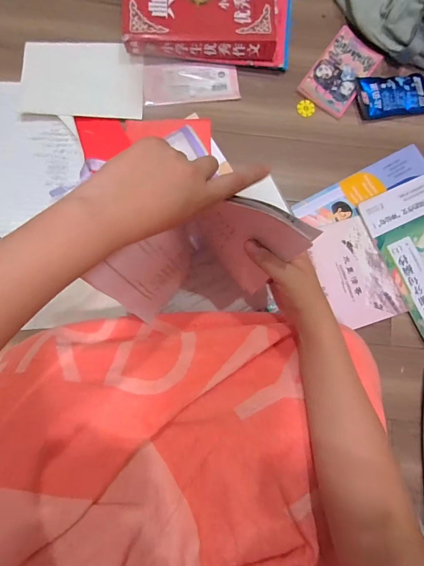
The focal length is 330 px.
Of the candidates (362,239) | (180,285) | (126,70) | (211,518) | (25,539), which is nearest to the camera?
(25,539)

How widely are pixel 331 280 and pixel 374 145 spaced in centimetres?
26.0

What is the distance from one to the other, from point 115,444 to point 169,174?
30.4cm

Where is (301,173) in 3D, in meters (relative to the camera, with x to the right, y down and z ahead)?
(0.155, -0.189, 0.562)

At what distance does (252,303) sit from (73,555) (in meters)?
0.345

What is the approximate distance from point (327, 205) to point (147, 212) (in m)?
0.401

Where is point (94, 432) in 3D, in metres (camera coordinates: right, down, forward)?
(-0.132, 0.168, 0.368)

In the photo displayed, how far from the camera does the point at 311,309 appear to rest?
0.344m

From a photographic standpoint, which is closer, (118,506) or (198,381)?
(118,506)

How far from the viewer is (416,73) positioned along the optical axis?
0.607 meters

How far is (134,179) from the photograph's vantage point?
0.252 metres

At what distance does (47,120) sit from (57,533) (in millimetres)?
598

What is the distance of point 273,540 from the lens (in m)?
0.334

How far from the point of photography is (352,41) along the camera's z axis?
600 mm

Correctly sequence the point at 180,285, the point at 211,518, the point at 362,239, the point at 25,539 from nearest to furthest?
the point at 25,539 → the point at 211,518 → the point at 180,285 → the point at 362,239

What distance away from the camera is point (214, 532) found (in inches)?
14.35

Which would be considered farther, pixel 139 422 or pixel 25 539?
pixel 139 422

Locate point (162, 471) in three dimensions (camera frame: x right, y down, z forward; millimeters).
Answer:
(-61, 234, 405)

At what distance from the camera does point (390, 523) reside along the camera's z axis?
281mm

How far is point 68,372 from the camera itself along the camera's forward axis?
0.393 meters

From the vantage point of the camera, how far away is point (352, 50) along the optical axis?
0.599 m

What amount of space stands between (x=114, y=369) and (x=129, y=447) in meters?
0.091

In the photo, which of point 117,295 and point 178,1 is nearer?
point 117,295
